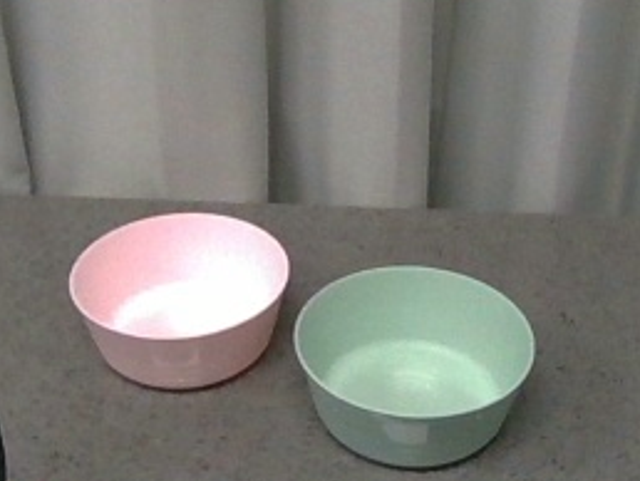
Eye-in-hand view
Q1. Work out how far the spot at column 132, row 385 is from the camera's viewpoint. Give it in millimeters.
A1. Approx. 531 mm.

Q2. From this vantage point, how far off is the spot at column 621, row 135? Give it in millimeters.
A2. Approx. 713 mm.

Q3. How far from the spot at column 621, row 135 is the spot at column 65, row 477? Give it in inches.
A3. Approx. 18.0 in.

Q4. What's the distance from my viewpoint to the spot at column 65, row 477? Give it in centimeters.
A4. Approx. 47.6 cm.

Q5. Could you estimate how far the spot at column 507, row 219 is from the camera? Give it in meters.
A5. Approx. 0.686 m.

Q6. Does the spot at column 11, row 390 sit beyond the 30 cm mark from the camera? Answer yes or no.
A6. Yes.

